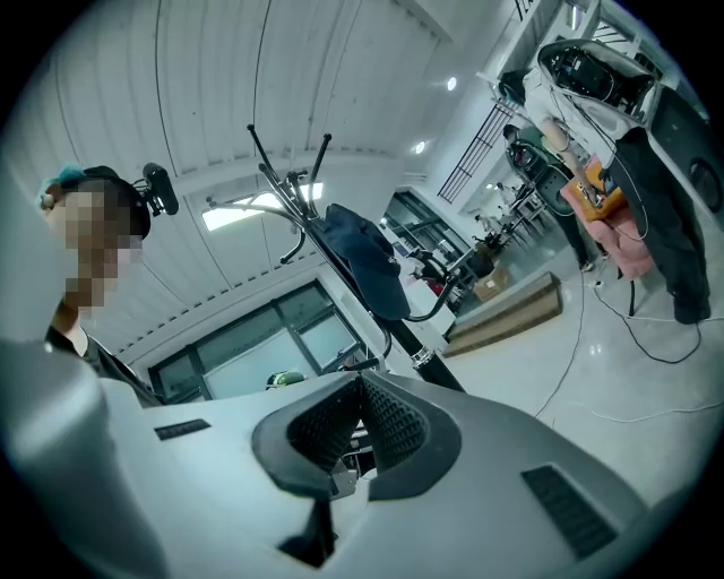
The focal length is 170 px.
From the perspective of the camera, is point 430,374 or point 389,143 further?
point 389,143

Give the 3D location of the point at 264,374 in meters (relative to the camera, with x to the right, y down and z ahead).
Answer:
(-1.598, 1.429, 2.396)

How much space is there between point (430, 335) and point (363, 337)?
1.144m

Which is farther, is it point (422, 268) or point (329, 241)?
point (422, 268)

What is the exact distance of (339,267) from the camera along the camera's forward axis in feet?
1.091

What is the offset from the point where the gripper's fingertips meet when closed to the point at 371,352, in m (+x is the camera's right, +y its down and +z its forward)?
(0.183, 1.110, 2.849)

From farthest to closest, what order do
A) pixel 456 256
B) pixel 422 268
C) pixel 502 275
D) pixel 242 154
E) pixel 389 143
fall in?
pixel 456 256 → pixel 422 268 → pixel 502 275 → pixel 389 143 → pixel 242 154

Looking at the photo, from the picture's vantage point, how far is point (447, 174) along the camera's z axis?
5426 mm

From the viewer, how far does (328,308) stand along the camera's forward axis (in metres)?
3.240

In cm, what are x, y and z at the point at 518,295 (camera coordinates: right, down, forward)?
(199.8, 10.2, 172.3)

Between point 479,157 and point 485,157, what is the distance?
0.798 ft

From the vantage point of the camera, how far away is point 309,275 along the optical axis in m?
3.194

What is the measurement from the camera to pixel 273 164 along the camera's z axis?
1.261 m

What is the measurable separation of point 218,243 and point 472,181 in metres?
7.348

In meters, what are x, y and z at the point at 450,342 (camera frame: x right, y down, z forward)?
(1.481, 0.907, 2.588)

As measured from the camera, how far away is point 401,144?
7.181ft

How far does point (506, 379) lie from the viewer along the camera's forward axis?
1247mm

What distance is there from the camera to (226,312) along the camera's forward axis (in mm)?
2301

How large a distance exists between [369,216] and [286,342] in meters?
2.770

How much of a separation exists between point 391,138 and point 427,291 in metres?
2.553

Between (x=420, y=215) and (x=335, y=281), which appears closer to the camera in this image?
(x=335, y=281)

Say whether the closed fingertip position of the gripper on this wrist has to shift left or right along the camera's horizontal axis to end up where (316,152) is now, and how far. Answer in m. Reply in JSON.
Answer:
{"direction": "left", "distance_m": 0.493}

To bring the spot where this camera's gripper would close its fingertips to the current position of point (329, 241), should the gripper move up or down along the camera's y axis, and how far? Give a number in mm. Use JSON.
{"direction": "up", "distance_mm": 137}

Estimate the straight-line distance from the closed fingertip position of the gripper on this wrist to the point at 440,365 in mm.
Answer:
256

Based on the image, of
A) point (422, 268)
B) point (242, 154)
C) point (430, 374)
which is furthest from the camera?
point (422, 268)

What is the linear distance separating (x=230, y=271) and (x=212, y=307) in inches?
27.70

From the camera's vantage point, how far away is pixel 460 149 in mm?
4605
